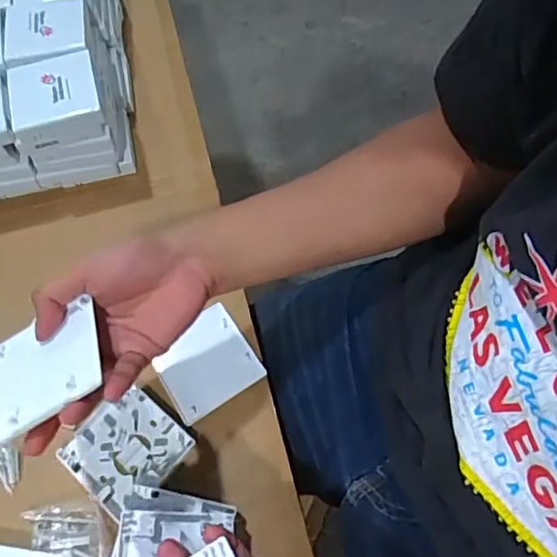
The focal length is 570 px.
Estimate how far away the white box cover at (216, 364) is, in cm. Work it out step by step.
Endpoints: (165, 390), (244, 336)
Real size ≈ 8.9 cm
Size in pixels = sqrt((244 - 165)^2 + (390 - 336)^2) = 96 px
Distance from the camera = focal length * real size / size in pixels = 570 * 8.9 / 96 = 52.8 cm
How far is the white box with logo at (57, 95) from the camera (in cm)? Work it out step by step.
Endpoints: (10, 113), (107, 90)
Real size ≈ 10.2 cm
Size in pixels = sqrt((107 - 10)^2 + (113 - 90)^2) = 100 px
Distance from the camera = focal length * real size / size in pixels = 570 * 10.2 / 100 = 58.1 cm
